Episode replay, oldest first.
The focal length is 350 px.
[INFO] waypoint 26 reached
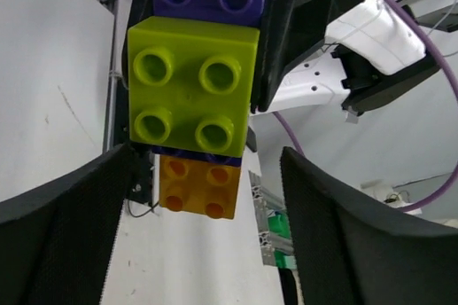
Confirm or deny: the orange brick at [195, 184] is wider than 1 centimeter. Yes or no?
yes

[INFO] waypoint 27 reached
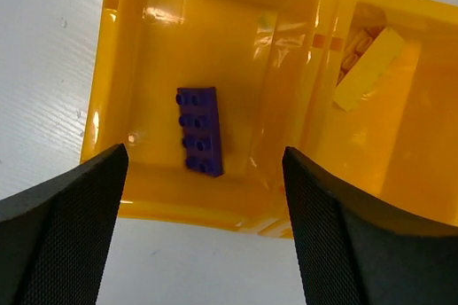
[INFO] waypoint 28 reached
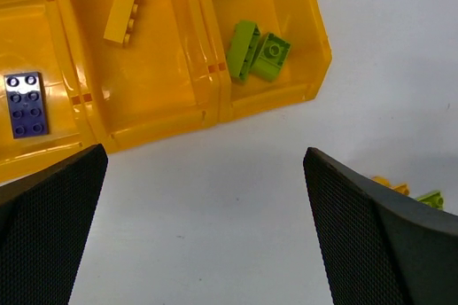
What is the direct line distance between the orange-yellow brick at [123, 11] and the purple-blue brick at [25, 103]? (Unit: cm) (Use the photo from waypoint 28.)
Just about 13.3 centimeters.

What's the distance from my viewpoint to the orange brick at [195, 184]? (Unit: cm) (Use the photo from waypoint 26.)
11.9 centimeters.

